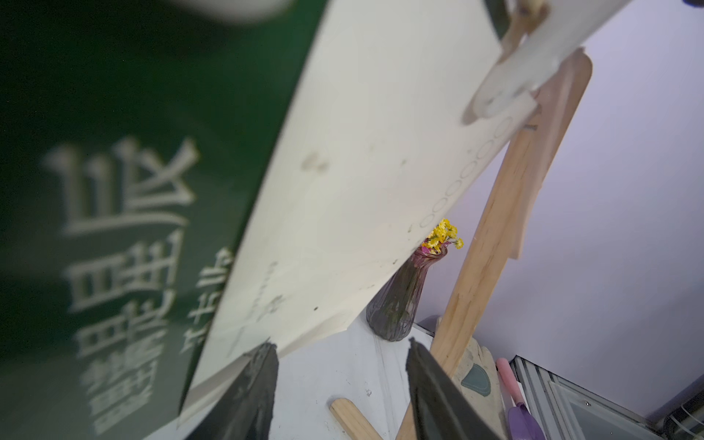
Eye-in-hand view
Q1. Give me the depth of point 332,426. In centimetres, please. Leave out the unit.
A1. 36.3

Q2. I wonder if point 330,396 is further away from the camera than point 393,341. Write 1 for yes and 0 for no.
A2. 0

Q3. So how far away from us is point 549,143 in this picture (centimetres)? Leave out the unit.
A3. 16.3

Q4. Camera distance of point 575,388 (centimetres)? Leave out the unit.
A4. 55.6

Q5. Depth estimate for point 638,178, please. In centimetres, please. Leave out the unit.
A5. 42.0

